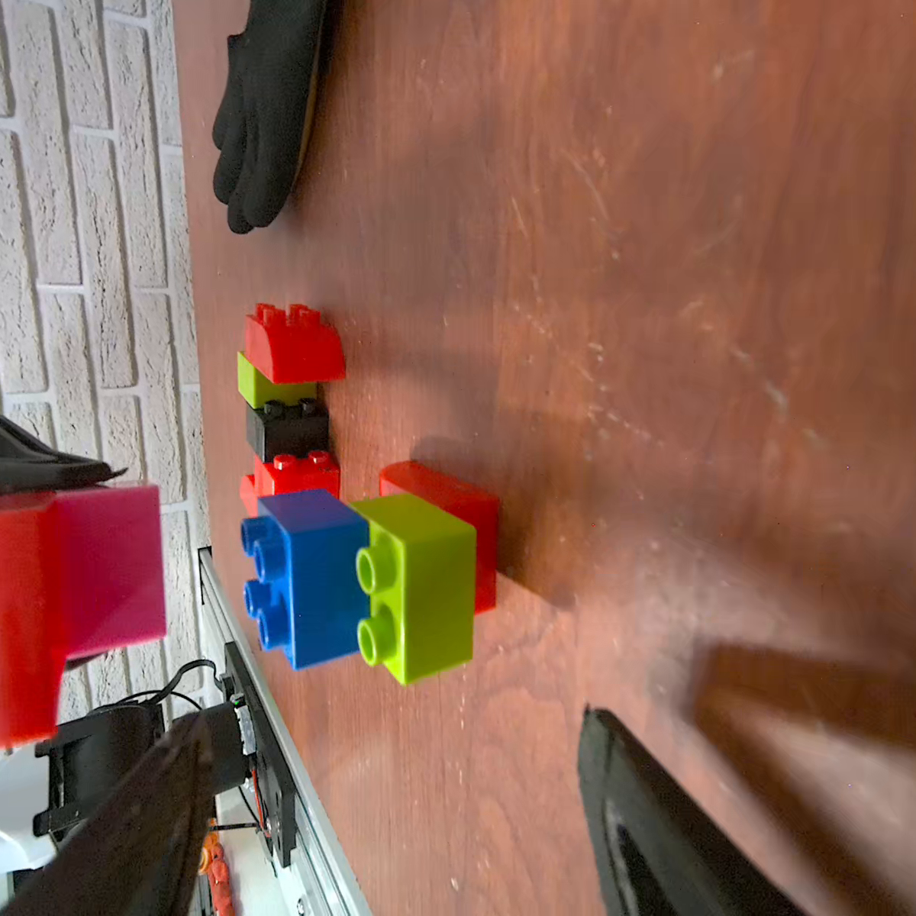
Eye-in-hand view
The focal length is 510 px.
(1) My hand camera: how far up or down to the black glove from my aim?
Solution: up: 106 mm
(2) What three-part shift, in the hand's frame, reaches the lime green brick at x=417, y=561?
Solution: right: 3 mm; up: 18 mm; forward: 26 mm
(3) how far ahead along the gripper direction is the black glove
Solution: approximately 177 mm
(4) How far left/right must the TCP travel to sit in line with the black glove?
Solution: left: 56 mm
